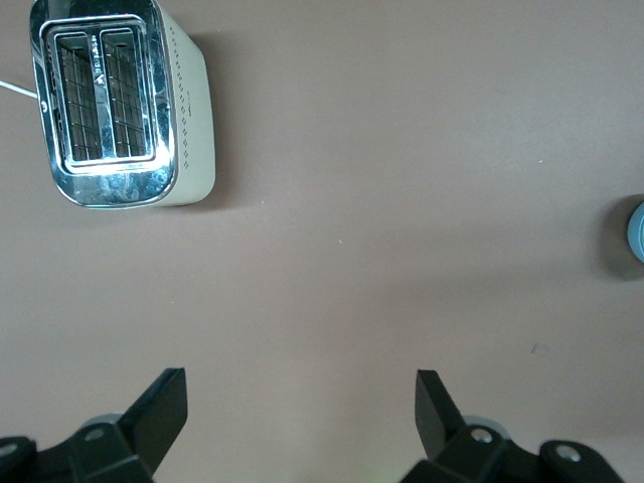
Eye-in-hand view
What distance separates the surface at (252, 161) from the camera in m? The surface at (252, 161) sits about 0.615 m away.
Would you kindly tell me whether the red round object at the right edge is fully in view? The round object at the right edge is light blue, not red, and it is only partly in view.
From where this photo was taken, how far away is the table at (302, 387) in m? Roughly 0.661 m from the viewpoint.
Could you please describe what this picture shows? A white toaster with a shiny metal top sits on a plain greyish surface, with a round light blue object partly visible at the right edge and black gripper fingers at the bottom.
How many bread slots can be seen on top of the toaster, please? Two slots
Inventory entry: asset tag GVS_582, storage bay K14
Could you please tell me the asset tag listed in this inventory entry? The asset tag is GVS_582.
